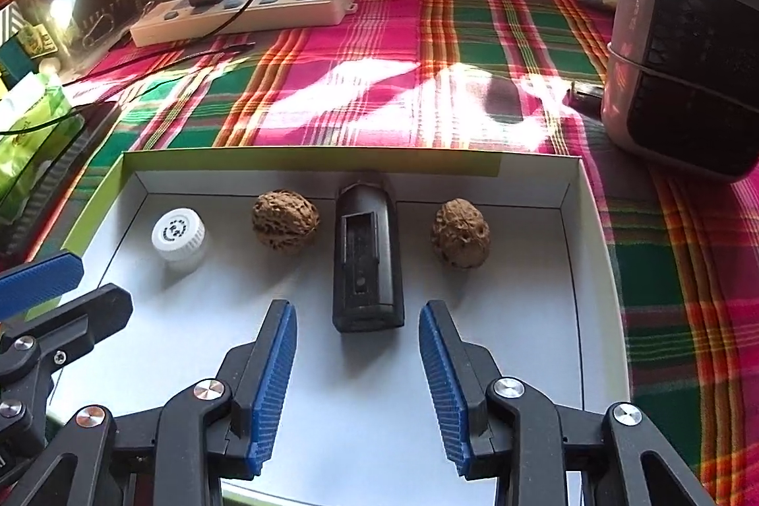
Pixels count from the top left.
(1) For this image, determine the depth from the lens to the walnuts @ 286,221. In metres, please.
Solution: About 0.170 metres from the camera.
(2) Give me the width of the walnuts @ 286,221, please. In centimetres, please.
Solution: Roughly 2.9 centimetres.
